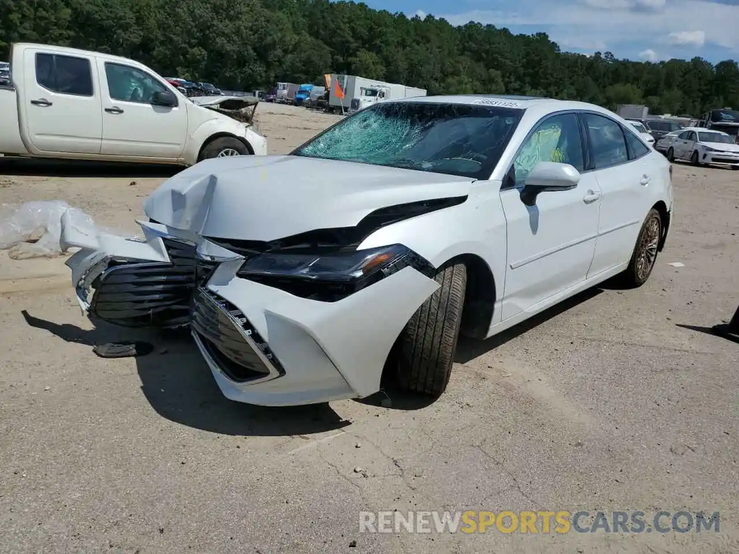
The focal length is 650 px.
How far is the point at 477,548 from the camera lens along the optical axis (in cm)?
243

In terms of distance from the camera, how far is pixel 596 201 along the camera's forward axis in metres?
4.48

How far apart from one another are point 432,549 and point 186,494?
99cm

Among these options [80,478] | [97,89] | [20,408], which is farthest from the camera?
[97,89]

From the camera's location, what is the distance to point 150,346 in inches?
152

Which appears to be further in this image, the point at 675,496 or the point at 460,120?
the point at 460,120

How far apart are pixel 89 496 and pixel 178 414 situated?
694 millimetres

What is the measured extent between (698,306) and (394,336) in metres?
3.69

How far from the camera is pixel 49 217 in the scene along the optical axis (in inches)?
235

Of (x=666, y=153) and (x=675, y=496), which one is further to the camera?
(x=666, y=153)

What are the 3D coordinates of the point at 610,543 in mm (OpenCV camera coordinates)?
(935, 1036, 2514)

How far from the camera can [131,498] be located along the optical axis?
2533mm

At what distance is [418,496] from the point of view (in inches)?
105

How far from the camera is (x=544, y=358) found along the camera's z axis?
4176 mm

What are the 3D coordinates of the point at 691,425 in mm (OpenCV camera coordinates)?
(1708, 785, 3434)

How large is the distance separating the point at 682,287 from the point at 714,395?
252cm

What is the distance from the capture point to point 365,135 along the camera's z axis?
4449 mm

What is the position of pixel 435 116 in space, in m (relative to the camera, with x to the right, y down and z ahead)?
(0.43, -1.06, 4.26)

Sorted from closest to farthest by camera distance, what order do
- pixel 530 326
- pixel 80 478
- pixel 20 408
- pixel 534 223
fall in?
pixel 80 478 → pixel 20 408 → pixel 534 223 → pixel 530 326

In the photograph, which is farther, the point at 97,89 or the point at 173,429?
the point at 97,89

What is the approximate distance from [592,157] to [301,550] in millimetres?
3476

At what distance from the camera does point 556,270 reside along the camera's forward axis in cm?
414

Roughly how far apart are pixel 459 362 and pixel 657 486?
4.62ft
